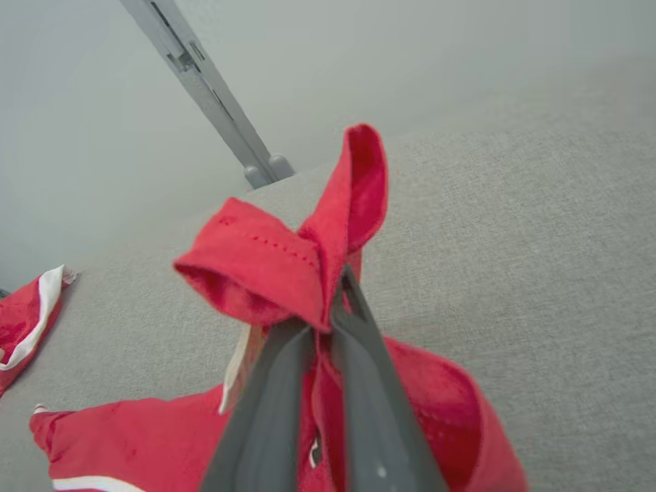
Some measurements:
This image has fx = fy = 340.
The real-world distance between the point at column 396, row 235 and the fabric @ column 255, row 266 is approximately 22.3 centimetres.
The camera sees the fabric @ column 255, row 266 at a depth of 8.3 centimetres.
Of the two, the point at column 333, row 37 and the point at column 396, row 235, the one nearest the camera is the point at column 396, row 235.
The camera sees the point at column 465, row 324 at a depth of 22.5 centimetres.
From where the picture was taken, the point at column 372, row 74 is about 63.8 centimetres away.
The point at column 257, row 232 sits 9.1 centimetres from the camera.
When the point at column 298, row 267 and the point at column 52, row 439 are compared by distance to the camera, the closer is the point at column 298, row 267.
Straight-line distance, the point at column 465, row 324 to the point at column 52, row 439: 33.8 centimetres.
